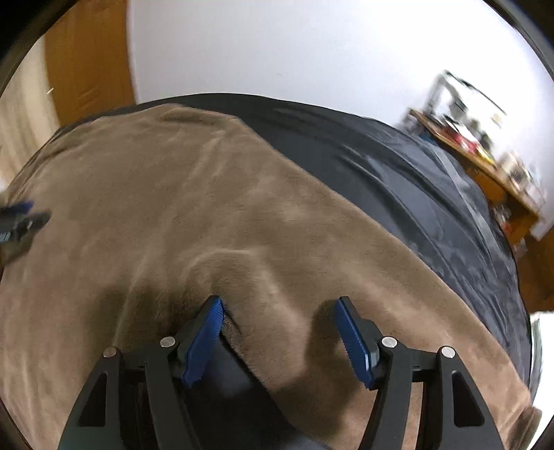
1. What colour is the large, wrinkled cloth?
Brown
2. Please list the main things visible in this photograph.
Cloth, underlying surface, gripper fingers, wall, wooden furniture, blurred clutter
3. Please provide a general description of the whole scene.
A large, wrinkled brown cloth is spread over a broad black surface, with dark gripper fingers at the bottom of the view. Behind it is a pale wall, with a brown wooden panel at the upper left and a wooden piece of furniture holding blurred items at the right.
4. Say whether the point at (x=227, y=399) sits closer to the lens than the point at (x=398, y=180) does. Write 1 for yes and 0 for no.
1
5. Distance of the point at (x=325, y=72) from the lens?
Approximately 40 inches
